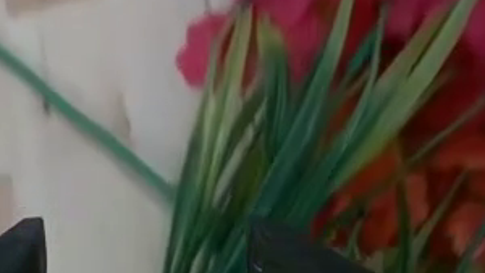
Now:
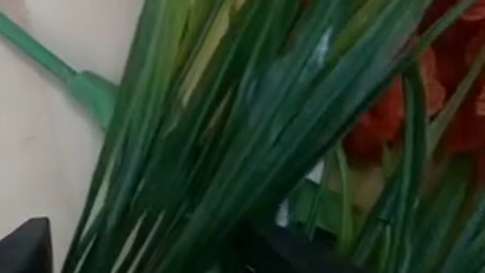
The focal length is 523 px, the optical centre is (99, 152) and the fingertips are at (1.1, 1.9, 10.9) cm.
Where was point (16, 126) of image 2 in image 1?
[122, 223]
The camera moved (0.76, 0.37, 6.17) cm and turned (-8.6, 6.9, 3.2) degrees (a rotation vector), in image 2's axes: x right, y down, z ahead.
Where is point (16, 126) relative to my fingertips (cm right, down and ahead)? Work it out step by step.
Match in image 1: (122, 223)
Lens distortion: small
Without the rotation = (122, 223) rotated by (8.6, -6.9, -3.2) degrees = (61, 144)
Shift in x = 61 − 16 = 45 px
Pixels from centre = 61 − 99 = -38 px
Depth = (focal length × move right − pixels from centre × move ahead) / shift = (523 × 0.76 − (-38) × 6.17) / 45 = (397.48 − (-234.46)) / 45 = 631.94 / 45 = 14.0 cm
Right of the camera = (x − centre x) × depth / focal length = (16 − 99) × 14.0 / 523 = -2.2 cm
Down from the camera = (y − centre y) × depth / focal length = (126 − 152) × 14.0 / 523 = -0.7 cm
From the fingertips = (right, down, depth) − fingertips = (-2.2, -0.7, 14.0) − (1.1, 1.9, 10.9) = (-3.3, -2.6, 3.1) cm
Would closing now pinch that exact spot? no
